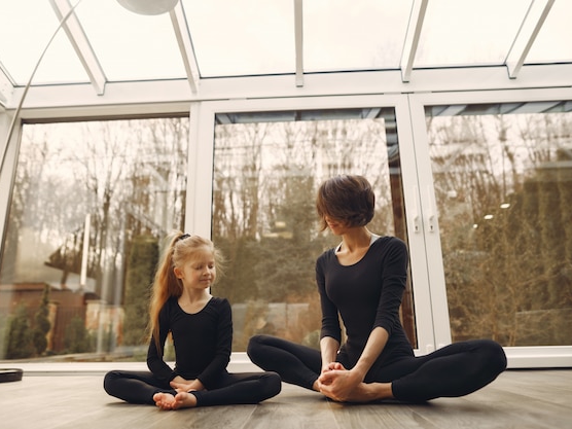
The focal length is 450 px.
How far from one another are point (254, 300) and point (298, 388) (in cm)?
99

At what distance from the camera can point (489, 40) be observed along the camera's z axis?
326cm

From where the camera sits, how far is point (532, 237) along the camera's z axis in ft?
10.1

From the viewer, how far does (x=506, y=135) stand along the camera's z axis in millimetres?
3286

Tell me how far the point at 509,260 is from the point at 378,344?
1984 mm

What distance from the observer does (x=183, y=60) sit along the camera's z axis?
314cm

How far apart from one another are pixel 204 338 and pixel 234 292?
1408mm

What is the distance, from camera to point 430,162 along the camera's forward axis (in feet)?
10.5

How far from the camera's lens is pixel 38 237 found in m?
3.36

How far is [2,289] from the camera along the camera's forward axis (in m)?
3.21

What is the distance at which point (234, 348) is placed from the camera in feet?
9.78

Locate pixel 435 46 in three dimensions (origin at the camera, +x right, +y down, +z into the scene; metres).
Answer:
(1.09, -1.22, 3.29)

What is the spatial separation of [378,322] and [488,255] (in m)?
1.86

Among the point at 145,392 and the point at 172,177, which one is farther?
the point at 172,177

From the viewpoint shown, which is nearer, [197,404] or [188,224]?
[197,404]

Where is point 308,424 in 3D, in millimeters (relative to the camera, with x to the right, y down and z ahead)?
(59, 558, 1195)

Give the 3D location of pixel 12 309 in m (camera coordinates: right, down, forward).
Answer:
(-1.96, 0.68, 3.18)

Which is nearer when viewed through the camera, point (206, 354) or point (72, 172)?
point (206, 354)

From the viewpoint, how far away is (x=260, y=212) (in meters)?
3.21

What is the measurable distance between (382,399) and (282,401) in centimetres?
36

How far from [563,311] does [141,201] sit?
301 cm
